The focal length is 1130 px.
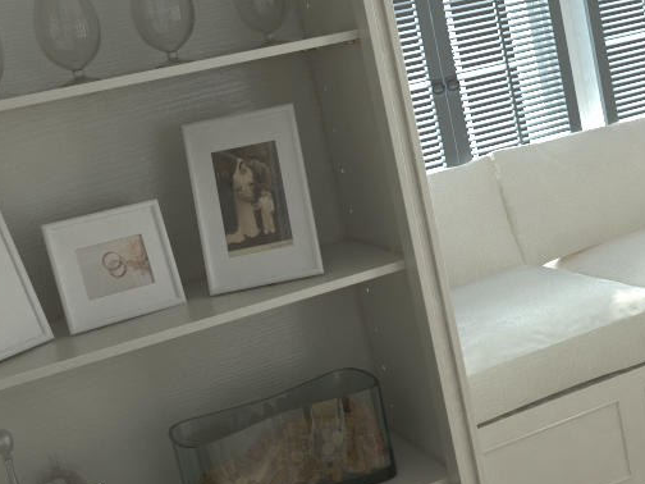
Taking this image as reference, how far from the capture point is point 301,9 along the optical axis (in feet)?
7.26

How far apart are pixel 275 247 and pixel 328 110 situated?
345 mm

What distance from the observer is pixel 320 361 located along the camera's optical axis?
2314mm

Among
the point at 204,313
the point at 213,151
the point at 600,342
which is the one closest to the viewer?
the point at 204,313

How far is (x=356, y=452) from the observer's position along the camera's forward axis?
209cm

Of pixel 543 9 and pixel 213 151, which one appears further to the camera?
pixel 543 9

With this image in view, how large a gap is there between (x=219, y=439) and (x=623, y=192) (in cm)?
174

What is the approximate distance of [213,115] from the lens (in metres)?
2.19

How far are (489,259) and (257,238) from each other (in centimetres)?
127

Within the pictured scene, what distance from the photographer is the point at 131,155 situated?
84.4 inches

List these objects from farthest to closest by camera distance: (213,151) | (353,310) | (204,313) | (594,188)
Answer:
(594,188)
(353,310)
(213,151)
(204,313)

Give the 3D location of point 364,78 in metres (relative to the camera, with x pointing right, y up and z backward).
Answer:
(0.07, 0.29, -2.01)

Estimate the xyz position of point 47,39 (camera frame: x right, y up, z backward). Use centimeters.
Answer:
(-45, 33, -189)

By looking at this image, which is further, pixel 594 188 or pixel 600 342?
pixel 594 188

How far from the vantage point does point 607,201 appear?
326cm

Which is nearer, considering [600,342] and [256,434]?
[256,434]

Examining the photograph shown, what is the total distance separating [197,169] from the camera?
6.71ft

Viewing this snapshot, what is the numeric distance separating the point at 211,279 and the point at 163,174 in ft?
0.86

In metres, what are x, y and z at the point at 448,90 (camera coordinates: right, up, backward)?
(0.36, 0.44, -3.22)

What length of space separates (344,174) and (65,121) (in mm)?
528

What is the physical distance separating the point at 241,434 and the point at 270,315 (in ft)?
1.04

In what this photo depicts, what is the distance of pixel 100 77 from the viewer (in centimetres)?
211

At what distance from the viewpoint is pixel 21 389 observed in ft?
6.95
